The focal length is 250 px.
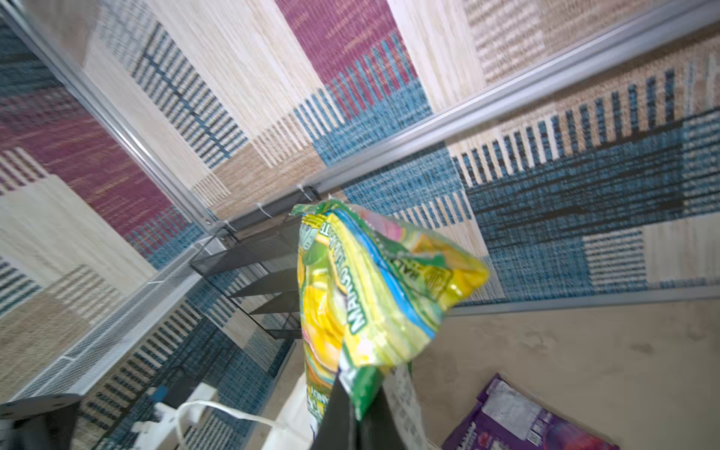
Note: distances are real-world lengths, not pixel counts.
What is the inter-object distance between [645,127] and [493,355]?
0.379 metres

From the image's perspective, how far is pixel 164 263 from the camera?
0.620m

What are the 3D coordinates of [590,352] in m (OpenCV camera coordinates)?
(0.354, 0.184, 0.381)

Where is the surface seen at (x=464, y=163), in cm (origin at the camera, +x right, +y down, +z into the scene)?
(17.8, -8.9, 41.4)

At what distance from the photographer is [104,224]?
0.546 m

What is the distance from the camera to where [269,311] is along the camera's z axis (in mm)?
605

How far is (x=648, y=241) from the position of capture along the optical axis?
38.4 centimetres

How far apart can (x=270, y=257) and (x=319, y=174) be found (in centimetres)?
16.4

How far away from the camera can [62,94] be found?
1.774 feet

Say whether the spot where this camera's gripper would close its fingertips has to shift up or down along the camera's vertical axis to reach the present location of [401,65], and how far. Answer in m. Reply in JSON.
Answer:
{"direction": "up", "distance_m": 0.256}

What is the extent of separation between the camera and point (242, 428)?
2.186 feet

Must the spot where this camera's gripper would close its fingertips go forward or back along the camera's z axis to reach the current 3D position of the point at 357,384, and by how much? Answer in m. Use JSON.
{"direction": "back", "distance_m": 0.030}

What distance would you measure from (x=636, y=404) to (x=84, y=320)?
2.953ft

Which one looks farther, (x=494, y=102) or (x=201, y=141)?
(x=201, y=141)

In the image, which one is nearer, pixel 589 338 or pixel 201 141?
pixel 589 338

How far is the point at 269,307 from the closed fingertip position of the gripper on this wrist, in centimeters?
60.9

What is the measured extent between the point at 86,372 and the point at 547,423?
73.4cm

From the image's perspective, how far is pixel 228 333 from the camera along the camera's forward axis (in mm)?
697

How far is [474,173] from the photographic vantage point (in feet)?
1.372

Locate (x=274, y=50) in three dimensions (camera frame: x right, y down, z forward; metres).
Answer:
(-0.126, -0.248, 0.391)

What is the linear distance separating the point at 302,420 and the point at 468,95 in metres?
0.438

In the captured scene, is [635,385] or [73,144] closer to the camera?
[635,385]

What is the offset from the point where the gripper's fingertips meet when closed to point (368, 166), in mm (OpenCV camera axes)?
(20, -135, 315)

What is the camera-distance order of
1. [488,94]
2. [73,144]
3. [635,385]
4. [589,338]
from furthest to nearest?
[73,144] → [589,338] → [635,385] → [488,94]

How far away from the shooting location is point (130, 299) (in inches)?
20.83

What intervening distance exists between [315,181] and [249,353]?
55.3 cm

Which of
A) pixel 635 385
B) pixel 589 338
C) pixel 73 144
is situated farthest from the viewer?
pixel 73 144
